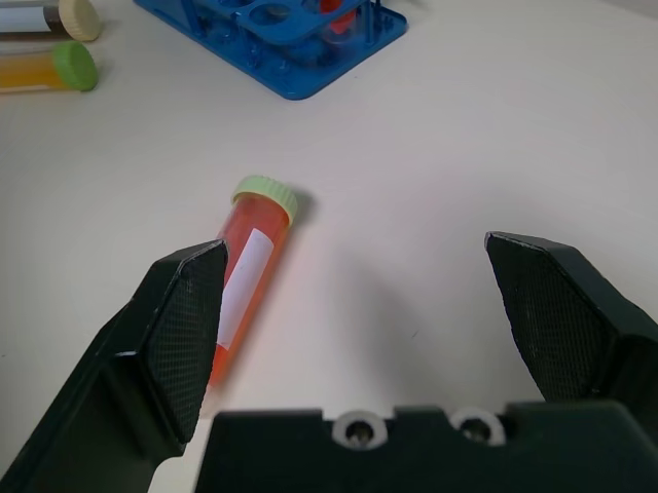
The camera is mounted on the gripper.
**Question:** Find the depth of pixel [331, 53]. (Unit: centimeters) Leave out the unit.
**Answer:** 29.9

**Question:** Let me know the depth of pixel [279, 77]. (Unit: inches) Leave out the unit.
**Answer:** 11.4

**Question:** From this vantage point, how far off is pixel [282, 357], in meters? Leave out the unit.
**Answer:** 0.178

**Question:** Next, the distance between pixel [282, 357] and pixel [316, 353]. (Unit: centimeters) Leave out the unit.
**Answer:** 1.5

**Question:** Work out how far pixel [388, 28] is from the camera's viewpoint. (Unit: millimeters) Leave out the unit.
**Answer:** 311

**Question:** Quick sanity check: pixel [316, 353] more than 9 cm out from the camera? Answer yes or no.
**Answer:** Yes

